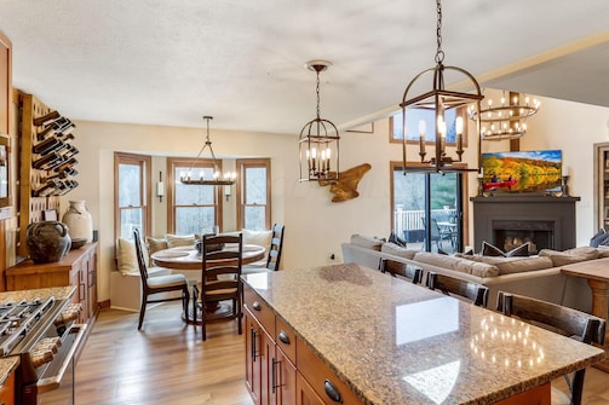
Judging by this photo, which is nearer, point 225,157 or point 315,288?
point 315,288

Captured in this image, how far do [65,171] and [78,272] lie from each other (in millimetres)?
1389

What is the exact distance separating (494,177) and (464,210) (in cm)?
88

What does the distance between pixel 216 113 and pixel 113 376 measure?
110 inches

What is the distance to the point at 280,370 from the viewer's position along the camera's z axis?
74.8 inches

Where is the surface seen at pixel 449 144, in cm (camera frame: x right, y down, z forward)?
(282, -113, 690)

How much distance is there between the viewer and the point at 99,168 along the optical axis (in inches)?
191

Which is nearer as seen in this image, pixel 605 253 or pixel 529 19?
pixel 529 19

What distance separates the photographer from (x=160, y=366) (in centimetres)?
333

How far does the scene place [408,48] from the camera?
2348 mm

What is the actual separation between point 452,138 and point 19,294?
6964mm

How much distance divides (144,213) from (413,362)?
5.20 m

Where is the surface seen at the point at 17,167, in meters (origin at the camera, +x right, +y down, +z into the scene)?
(-2.58, -0.32, 3.45)

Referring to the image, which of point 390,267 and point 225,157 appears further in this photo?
point 225,157

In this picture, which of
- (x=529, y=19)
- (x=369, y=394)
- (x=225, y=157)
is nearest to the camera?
(x=369, y=394)

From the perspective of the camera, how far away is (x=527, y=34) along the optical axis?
81.0 inches

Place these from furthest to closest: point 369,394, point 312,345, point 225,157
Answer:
point 225,157
point 312,345
point 369,394

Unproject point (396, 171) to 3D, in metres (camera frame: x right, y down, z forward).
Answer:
(1.72, -0.59, 6.69)

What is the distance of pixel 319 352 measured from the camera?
54.1 inches

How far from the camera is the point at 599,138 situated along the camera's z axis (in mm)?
6068

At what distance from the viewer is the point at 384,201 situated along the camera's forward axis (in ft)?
21.5

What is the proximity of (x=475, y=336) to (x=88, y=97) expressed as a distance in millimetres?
3859

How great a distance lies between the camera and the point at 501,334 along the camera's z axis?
4.90ft
